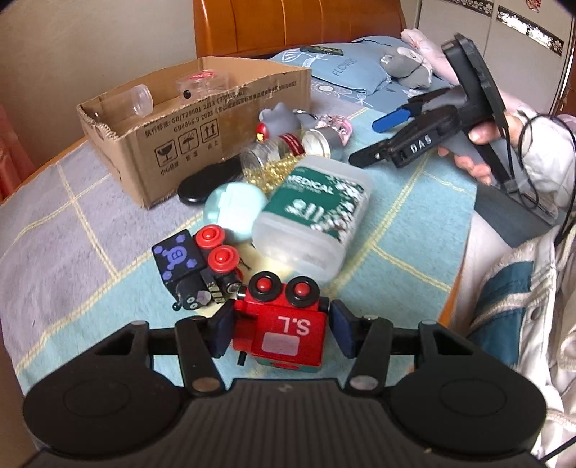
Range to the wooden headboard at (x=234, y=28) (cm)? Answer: ~70.6cm
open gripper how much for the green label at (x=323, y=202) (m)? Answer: ~0.055m
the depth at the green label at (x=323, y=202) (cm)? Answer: ~17.4cm
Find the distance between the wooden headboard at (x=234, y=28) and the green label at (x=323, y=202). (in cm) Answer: ~92.1cm
